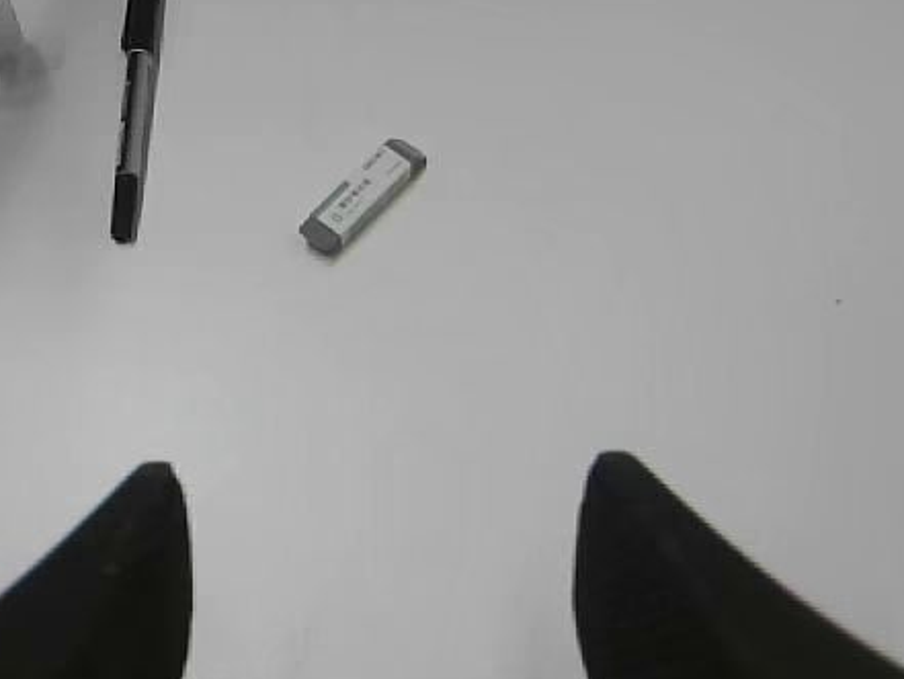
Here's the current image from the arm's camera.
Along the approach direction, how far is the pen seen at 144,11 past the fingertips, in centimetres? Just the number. 35.4
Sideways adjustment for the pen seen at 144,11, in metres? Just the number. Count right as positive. -0.098
